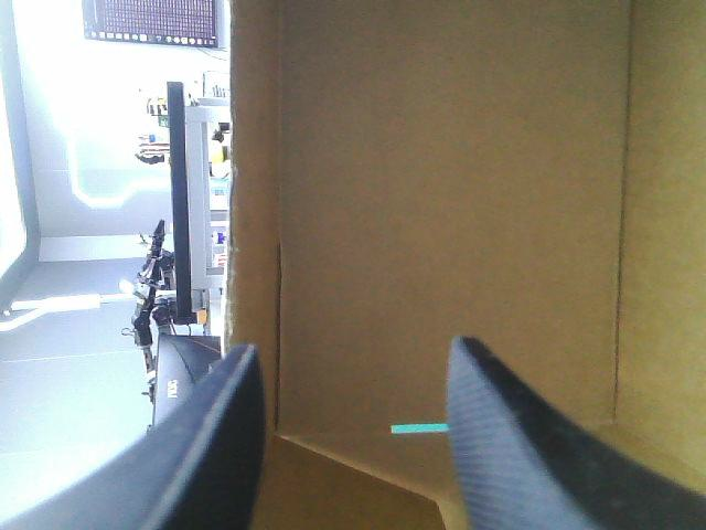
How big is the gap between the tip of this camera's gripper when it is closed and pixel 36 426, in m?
3.816

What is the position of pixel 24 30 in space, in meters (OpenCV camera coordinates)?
(-2.513, -1.614, 4.282)

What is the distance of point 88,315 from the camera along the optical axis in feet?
14.047

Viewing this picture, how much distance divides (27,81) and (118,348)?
2.263 metres

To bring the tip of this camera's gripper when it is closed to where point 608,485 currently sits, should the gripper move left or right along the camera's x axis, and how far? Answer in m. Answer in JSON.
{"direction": "right", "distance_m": 0.030}

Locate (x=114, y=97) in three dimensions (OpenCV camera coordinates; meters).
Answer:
(-1.918, -1.149, 4.506)

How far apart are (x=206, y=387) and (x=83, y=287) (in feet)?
15.483

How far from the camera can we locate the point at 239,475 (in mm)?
100

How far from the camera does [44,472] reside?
298.1 centimetres

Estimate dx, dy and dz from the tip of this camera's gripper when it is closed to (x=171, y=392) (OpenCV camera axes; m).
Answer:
(-0.527, 0.429, 1.512)

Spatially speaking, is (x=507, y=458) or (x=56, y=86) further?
(x=56, y=86)

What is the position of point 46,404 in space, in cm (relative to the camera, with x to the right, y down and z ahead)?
(-187.4, 103.8, 342.9)

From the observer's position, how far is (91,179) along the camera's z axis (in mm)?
4588

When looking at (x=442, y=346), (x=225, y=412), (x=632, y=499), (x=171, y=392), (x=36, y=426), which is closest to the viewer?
(x=632, y=499)

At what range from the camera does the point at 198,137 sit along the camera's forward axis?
72.96 inches

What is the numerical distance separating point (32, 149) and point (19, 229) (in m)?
0.657

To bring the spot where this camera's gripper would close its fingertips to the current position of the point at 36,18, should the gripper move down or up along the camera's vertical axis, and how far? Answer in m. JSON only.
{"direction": "up", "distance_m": 1.742}

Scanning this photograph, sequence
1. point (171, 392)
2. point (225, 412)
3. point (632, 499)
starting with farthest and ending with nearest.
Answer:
1. point (171, 392)
2. point (225, 412)
3. point (632, 499)

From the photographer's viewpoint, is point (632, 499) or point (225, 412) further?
point (225, 412)

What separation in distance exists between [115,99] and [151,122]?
228.2cm

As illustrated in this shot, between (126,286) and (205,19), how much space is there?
10.075 ft

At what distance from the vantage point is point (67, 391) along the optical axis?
3535mm

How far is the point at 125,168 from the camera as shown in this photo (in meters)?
4.622

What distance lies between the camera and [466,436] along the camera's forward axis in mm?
105

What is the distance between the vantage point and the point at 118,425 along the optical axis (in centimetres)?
328.0

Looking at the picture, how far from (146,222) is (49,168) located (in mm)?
857

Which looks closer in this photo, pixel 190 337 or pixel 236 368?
pixel 236 368
